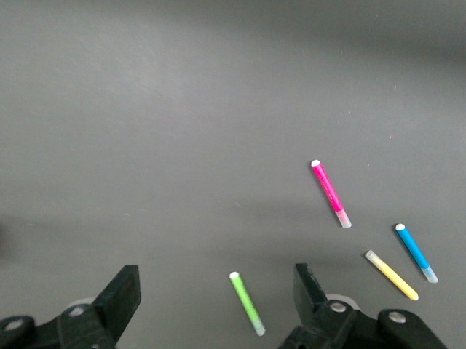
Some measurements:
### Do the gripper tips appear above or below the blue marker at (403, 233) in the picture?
Below

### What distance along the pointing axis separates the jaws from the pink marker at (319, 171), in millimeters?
308 mm

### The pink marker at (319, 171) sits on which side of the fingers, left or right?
Right

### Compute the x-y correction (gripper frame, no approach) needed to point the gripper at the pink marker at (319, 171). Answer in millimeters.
149 mm right, 46 mm up

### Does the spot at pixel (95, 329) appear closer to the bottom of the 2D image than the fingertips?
Yes

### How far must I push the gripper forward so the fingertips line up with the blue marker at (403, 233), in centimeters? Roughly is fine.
32 cm

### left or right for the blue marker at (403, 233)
Right

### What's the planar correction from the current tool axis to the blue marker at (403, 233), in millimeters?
304 mm right, 63 mm down

